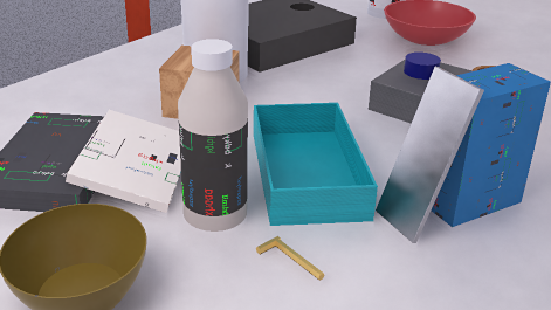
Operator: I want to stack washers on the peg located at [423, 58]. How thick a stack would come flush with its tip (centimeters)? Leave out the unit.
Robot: 1.7
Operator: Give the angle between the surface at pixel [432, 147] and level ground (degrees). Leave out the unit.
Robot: 71
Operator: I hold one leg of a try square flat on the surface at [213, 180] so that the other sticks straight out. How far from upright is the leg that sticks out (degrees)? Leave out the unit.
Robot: 90
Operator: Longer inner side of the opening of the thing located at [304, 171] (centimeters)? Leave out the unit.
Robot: 14.5
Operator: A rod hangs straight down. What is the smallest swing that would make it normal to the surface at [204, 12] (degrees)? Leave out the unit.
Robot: 89
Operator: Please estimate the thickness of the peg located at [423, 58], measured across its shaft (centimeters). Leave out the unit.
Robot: 3.7
